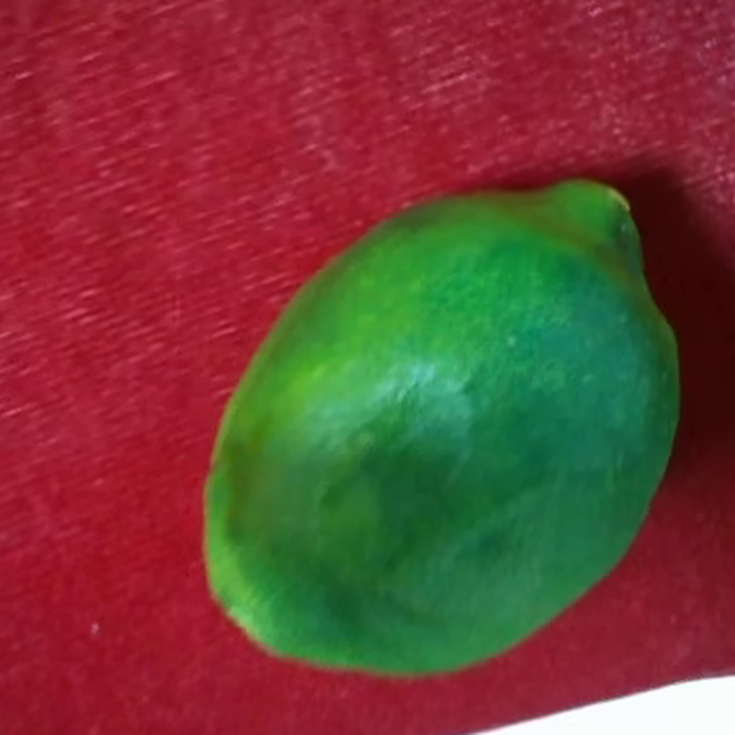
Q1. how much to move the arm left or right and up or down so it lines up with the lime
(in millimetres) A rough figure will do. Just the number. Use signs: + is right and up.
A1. (+14, +8)

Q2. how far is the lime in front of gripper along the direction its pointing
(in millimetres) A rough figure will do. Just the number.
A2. 37

